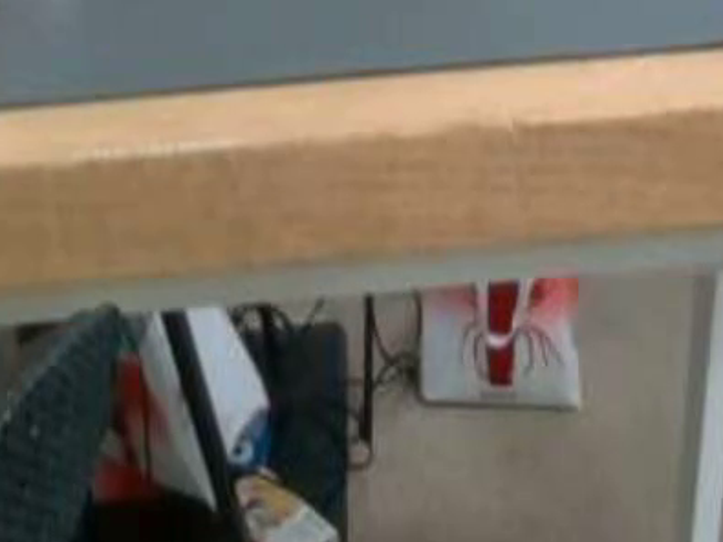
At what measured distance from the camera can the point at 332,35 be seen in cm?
25.3

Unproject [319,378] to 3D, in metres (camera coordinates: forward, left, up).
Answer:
(1.558, 0.071, -0.141)

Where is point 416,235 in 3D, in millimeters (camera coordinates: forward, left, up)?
(178, -11, 5)

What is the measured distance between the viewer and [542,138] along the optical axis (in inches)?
6.90

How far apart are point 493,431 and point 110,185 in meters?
1.415

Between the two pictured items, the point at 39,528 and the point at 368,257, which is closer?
the point at 39,528

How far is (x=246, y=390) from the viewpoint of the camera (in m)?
1.253

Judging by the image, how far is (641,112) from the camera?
176 mm

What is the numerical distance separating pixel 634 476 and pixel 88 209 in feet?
4.434

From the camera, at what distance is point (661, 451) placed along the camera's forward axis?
1.458 metres

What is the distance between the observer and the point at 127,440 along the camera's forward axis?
124.3 centimetres

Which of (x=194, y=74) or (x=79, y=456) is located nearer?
(x=79, y=456)

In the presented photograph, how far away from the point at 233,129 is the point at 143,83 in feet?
0.160

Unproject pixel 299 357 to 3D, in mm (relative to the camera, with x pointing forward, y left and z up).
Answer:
(1619, 110, -119)

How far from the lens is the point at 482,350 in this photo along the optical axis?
5.134ft

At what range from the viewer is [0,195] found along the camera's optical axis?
0.590 feet

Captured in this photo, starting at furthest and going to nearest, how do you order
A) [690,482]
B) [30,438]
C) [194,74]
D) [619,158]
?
[690,482] > [194,74] > [619,158] > [30,438]

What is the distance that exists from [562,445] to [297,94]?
1.360 meters

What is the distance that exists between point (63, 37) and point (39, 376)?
200mm

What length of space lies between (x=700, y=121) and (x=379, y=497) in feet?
4.199

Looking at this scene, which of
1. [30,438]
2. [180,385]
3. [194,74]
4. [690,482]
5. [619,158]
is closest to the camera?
[30,438]

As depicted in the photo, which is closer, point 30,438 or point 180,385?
point 30,438

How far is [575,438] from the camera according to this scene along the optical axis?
1509 millimetres
